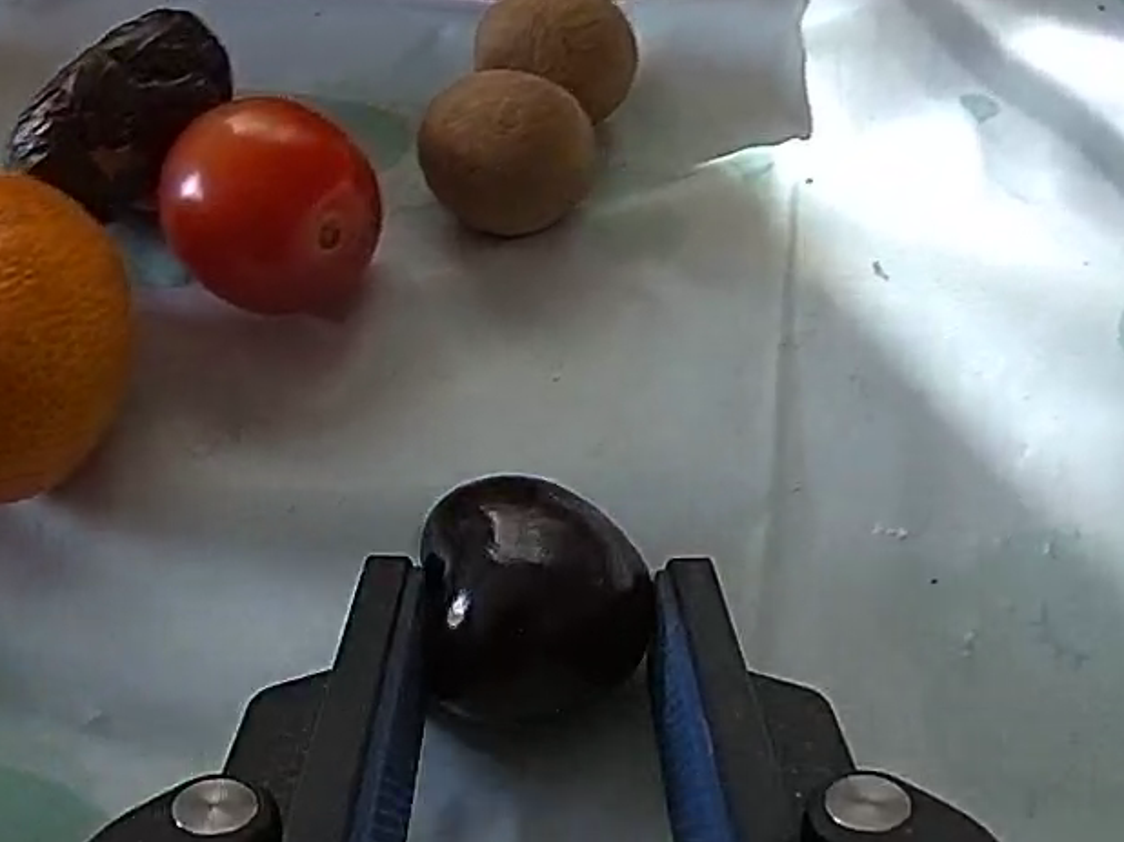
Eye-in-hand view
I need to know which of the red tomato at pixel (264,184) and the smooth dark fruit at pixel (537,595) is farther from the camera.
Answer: The red tomato.
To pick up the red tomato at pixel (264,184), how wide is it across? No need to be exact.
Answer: 3 cm.
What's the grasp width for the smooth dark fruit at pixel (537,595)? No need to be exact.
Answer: 2 cm.
